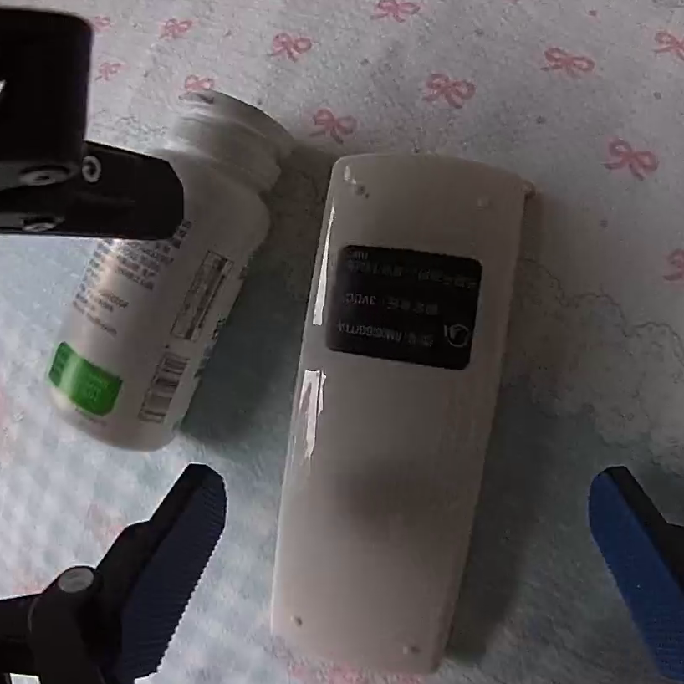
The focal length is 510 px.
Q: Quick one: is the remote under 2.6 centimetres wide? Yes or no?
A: No
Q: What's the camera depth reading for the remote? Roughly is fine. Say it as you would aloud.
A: Thirteen centimetres
